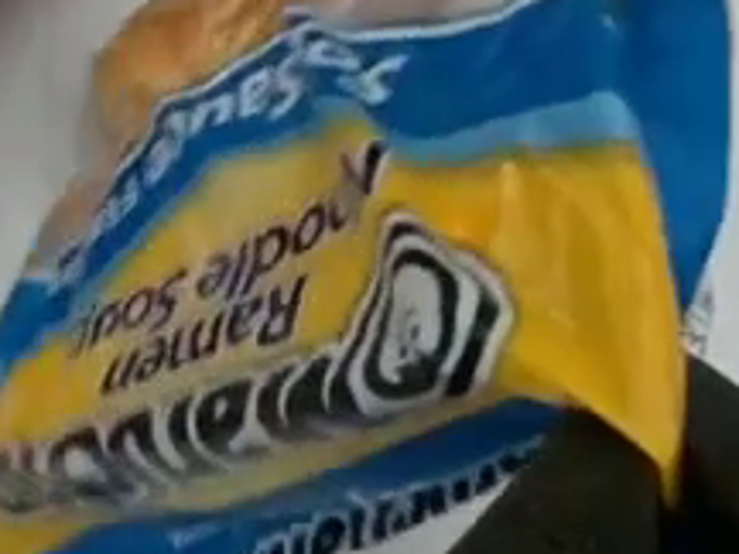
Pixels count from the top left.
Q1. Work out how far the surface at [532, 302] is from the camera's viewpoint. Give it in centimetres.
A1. 9.7 cm

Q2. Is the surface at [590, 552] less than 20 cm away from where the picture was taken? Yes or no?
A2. Yes

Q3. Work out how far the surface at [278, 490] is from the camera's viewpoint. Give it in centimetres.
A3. 11.8 cm

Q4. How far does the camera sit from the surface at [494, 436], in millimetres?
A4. 100 mm

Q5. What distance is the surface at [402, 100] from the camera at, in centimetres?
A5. 11.8 cm

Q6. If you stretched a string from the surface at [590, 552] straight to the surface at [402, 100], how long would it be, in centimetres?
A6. 6.3 cm

